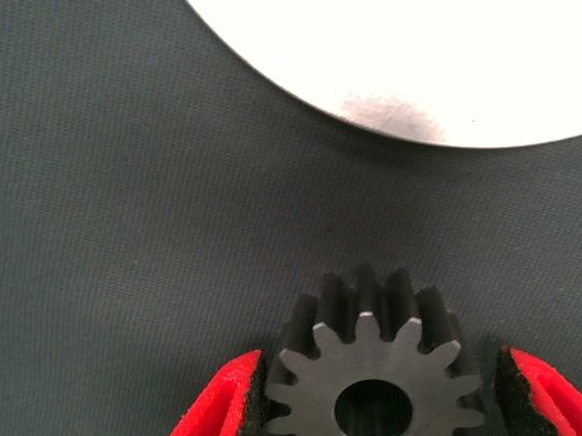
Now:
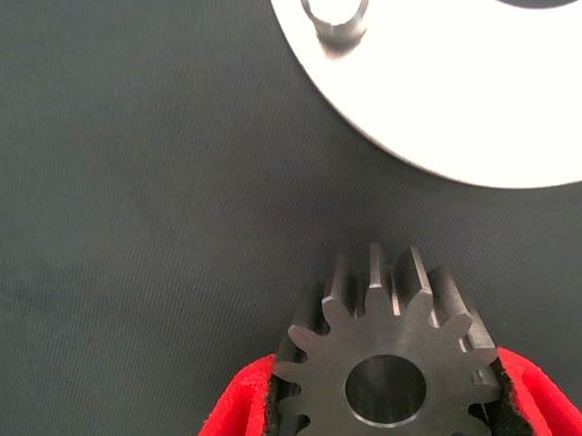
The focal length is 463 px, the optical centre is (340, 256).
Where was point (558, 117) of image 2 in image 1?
[551, 45]
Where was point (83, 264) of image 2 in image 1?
out of view
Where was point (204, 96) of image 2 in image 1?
[65, 50]
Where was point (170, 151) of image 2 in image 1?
[29, 130]
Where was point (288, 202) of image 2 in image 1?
[191, 190]
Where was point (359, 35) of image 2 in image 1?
out of view
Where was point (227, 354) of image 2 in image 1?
[137, 394]
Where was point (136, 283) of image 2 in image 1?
[9, 309]
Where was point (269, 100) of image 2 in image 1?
[151, 50]
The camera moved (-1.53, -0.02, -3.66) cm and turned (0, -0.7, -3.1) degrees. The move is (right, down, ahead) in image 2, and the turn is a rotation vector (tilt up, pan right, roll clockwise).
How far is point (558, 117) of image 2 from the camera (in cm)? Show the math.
In image 1: (551, 45)
Lens distortion: small
Without the rotation = (551, 45) rotated by (0, 0.7, 3.1) degrees = (569, 56)
Parallax in y = 56 − 117 = -61 px
Pixels from centre = 56 − 256 = -200 px
Depth = (focal length × move down − pixels from centre × move ahead) ÷ parallax = (463 × (-0.02) − (-200) × (-3.66)) ÷ (-61) = (-9.26 − 732) ÷ (-61) = -741.26 ÷ (-61) = 12.2 cm
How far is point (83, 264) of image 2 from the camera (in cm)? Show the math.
In image 1: out of view, so can't triangulate
Depth by eye ≈ 15.5 cm
